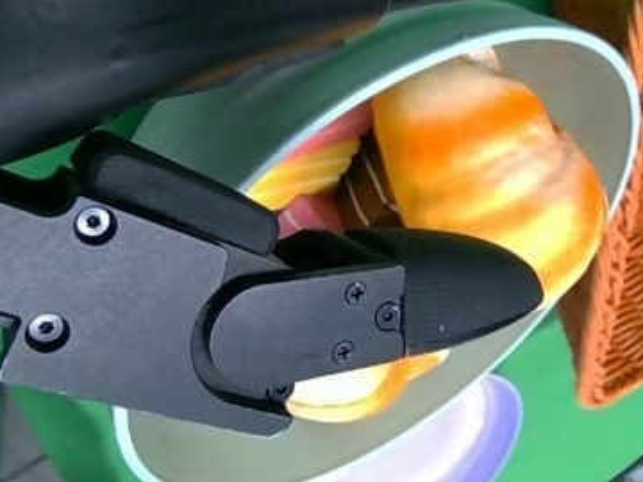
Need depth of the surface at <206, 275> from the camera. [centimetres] 11.1 cm
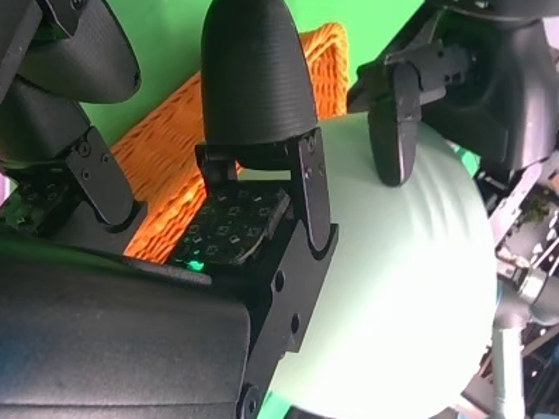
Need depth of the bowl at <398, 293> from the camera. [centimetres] 26.8 cm
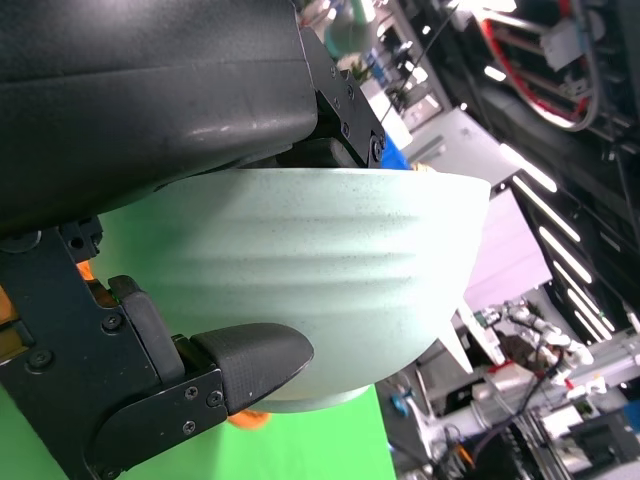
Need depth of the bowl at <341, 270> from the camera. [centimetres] 9.9 cm
